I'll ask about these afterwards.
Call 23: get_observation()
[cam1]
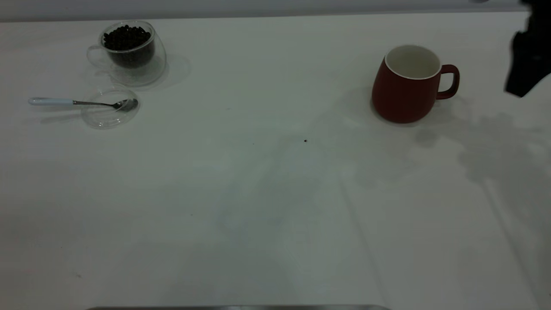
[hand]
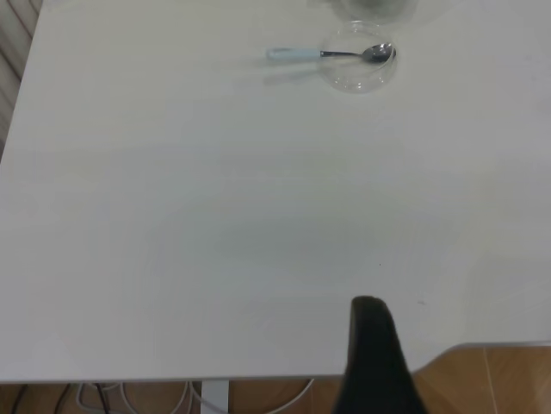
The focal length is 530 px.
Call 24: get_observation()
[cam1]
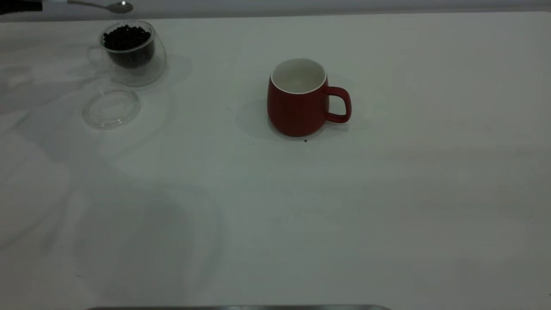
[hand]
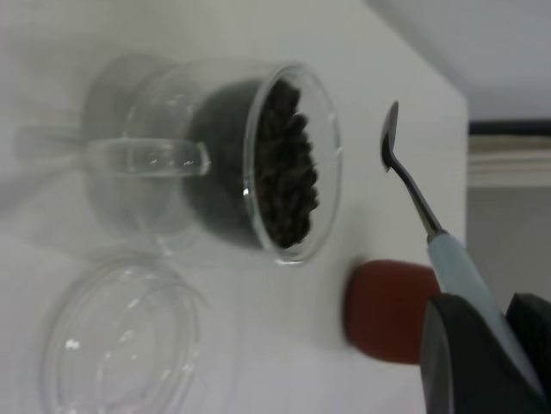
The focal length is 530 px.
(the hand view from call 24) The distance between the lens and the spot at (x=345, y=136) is forty-six centimetres.
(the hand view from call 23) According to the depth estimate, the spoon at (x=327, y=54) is fifty-eight centimetres from the camera.
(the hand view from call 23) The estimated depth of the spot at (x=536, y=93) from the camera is fifty-five centimetres.
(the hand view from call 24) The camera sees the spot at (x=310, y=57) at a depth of forty centimetres.
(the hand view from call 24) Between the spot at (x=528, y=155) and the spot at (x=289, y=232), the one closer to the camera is the spot at (x=289, y=232).
